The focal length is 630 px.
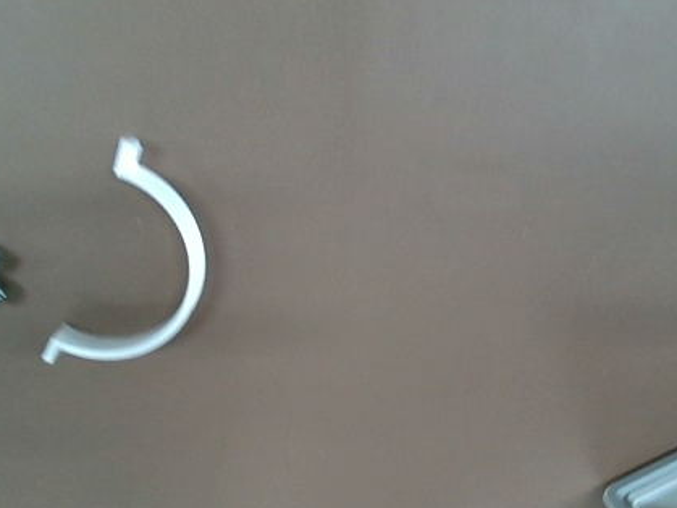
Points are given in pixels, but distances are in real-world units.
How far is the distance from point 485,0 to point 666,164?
0.623ft

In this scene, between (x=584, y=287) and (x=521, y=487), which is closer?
(x=584, y=287)

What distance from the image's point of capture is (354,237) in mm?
504

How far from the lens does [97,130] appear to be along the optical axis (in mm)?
481

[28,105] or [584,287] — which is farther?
[584,287]

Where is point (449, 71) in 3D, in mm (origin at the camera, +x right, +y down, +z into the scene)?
(82, -133, 471)

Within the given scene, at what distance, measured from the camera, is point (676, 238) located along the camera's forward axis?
50.6cm

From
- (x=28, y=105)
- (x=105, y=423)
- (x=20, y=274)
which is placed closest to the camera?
(x=28, y=105)

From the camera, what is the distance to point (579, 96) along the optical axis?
1.563 ft

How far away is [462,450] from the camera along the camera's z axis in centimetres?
55.8

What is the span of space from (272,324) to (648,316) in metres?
0.319

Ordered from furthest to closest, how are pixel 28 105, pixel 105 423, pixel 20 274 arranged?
pixel 105 423 → pixel 20 274 → pixel 28 105

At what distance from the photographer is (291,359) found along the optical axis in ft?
1.749

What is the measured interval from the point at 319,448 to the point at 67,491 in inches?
9.38

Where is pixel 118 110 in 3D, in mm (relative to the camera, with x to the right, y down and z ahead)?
(-164, -106, 478)

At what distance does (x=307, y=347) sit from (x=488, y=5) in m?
0.298

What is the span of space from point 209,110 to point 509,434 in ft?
1.234

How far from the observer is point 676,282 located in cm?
51.5

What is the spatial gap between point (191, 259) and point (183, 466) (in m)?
0.201

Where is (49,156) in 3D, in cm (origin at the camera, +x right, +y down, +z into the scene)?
(-22.1, -7.4, 48.6)

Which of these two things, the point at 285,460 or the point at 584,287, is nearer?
the point at 584,287

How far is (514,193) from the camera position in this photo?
0.496 m

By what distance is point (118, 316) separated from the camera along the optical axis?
0.521 meters
